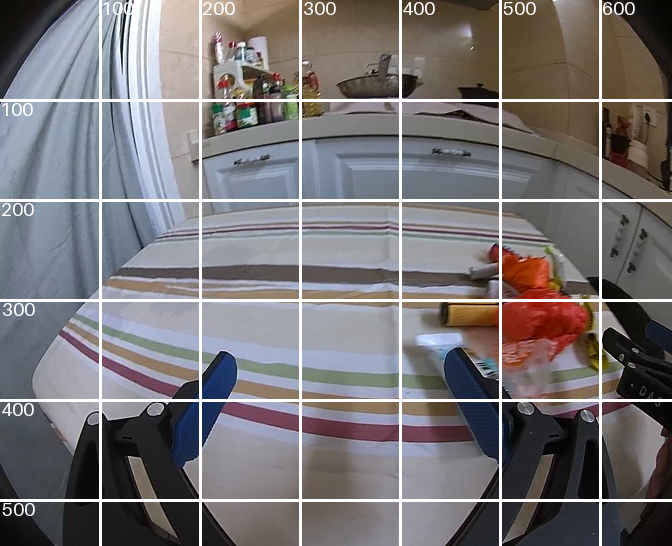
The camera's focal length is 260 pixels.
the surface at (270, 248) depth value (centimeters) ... 35.4
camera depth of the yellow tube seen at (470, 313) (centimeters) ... 19.7
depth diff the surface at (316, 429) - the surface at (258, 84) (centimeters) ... -49.2
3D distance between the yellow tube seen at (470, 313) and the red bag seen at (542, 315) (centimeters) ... 6.4
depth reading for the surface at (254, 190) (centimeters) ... 75.9
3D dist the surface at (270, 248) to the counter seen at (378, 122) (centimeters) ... 50.9
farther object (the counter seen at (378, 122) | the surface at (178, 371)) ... counter seen at (378, 122)
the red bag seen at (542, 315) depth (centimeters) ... 15.7
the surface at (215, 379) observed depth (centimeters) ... 8.9
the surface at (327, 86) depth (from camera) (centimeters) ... 89.8
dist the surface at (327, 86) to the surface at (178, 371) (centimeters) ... 118.5
